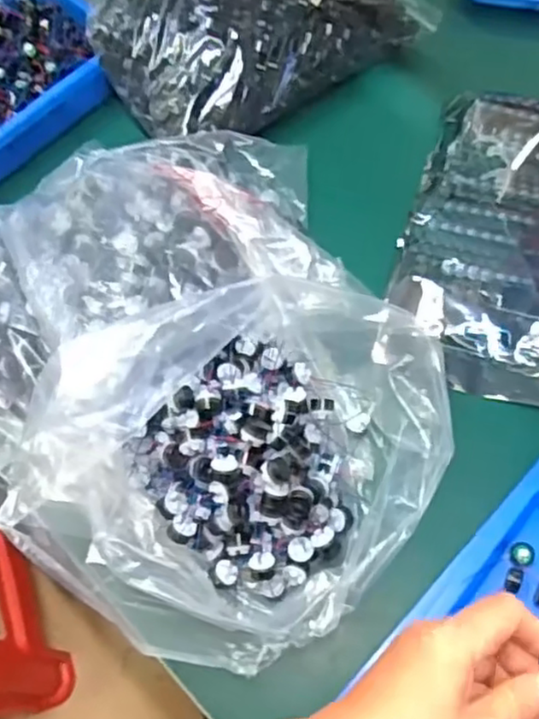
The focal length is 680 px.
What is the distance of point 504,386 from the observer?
66.0 cm

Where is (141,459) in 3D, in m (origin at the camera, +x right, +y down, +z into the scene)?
(-0.116, 0.092, 0.622)

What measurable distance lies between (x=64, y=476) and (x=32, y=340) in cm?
18.0

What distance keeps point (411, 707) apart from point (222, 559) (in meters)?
0.32

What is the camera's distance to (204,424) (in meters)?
0.58

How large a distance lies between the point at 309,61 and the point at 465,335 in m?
0.36

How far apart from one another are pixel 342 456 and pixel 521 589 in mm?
192

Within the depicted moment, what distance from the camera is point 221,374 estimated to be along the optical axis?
1.949 feet

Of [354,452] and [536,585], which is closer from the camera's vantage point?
[536,585]

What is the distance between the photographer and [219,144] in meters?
0.73

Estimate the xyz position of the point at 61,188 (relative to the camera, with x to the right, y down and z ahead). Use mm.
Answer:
(-212, -172, 736)

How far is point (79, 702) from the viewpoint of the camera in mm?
1258

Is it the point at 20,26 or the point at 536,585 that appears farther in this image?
the point at 20,26

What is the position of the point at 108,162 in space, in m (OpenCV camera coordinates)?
(-0.158, -0.192, 0.711)

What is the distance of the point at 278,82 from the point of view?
0.78 metres

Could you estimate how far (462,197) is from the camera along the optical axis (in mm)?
708

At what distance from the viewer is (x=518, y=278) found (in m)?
0.69

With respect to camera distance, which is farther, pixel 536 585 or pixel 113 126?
pixel 113 126

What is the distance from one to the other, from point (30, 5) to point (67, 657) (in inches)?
41.74

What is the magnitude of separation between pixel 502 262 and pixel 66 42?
566 mm

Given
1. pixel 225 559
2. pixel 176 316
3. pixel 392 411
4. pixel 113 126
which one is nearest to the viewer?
pixel 176 316

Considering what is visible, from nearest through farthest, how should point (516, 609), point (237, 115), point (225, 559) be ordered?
point (516, 609) → point (225, 559) → point (237, 115)

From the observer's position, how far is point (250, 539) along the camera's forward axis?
571 mm
